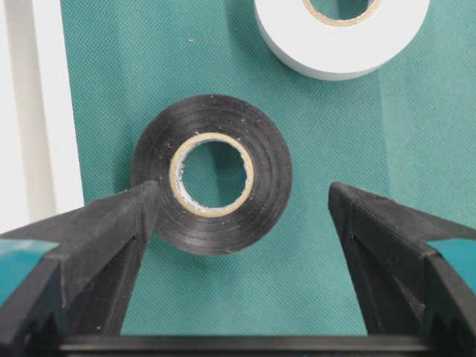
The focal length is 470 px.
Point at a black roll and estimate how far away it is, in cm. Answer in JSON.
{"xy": [219, 115], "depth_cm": 20.5}
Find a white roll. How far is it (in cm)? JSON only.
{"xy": [321, 47], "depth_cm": 20.2}
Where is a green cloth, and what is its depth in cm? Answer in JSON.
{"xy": [390, 132], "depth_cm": 22.0}
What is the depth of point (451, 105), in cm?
21.9
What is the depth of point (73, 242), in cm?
10.4
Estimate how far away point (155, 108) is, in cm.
22.4
